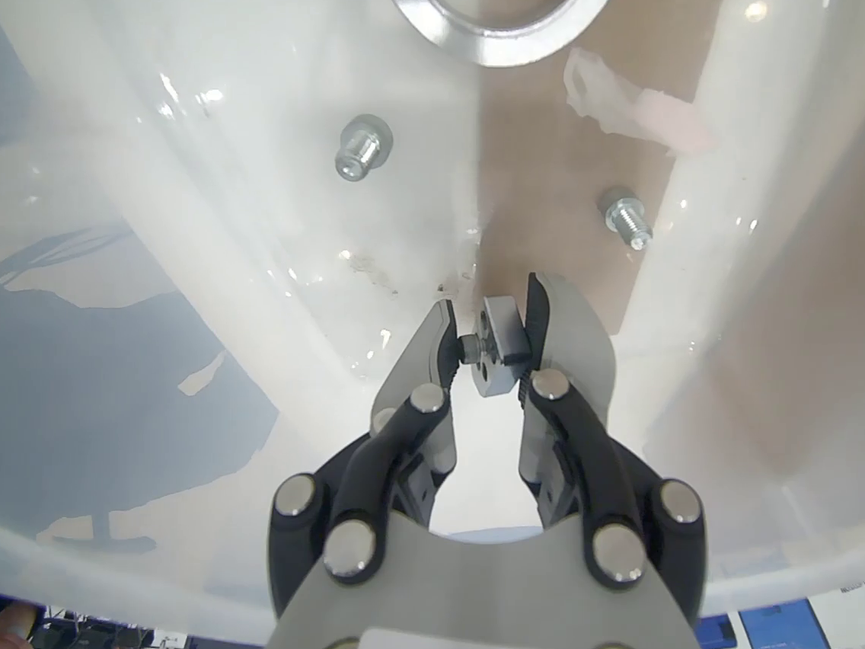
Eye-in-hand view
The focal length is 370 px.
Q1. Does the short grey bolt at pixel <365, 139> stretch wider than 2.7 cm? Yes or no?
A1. No.

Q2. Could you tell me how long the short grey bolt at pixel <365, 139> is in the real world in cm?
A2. It measures roughly 1.9 cm.

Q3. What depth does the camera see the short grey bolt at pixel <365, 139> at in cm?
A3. The camera is 9.6 cm from the short grey bolt at pixel <365, 139>.

